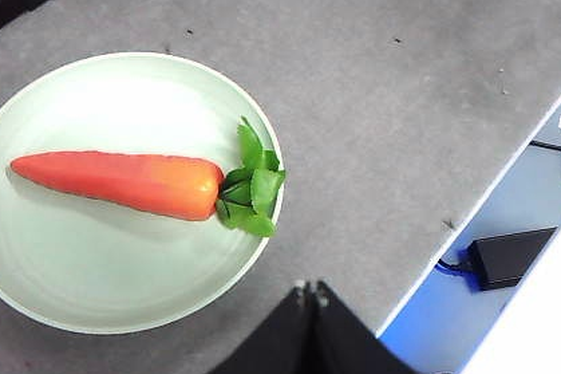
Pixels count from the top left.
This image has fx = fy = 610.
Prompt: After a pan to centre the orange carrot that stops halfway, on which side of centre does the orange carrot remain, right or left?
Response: Left

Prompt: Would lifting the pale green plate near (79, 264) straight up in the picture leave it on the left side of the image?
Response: Yes

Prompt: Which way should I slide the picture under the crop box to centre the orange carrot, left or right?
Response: Right

